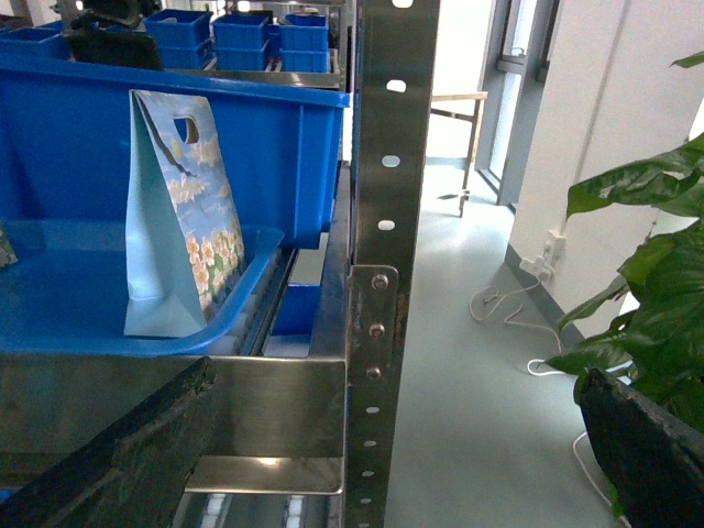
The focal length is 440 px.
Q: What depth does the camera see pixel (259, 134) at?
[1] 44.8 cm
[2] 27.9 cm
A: [1] 44.8 cm
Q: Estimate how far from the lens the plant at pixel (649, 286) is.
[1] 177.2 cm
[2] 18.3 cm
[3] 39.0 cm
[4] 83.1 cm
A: [4] 83.1 cm
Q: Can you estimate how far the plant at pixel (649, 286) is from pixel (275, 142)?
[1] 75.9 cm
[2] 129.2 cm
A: [1] 75.9 cm
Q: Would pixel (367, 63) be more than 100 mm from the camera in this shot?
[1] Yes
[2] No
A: [1] Yes
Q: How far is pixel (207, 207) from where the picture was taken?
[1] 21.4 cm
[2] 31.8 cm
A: [2] 31.8 cm
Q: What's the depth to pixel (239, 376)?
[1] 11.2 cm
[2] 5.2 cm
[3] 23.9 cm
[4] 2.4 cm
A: [3] 23.9 cm
